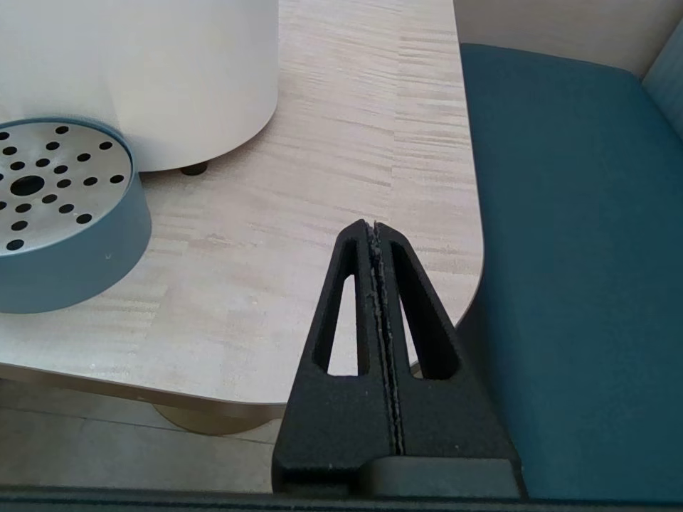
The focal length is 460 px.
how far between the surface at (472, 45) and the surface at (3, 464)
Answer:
147.6 cm
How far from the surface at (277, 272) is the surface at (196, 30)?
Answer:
15.3 cm
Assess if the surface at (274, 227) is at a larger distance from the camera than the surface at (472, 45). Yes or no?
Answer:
no
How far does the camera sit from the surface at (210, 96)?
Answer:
29.8 cm
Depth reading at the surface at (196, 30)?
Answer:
26.5 cm
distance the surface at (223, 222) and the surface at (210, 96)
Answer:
8.4 cm
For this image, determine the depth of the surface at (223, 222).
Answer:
31.4 cm
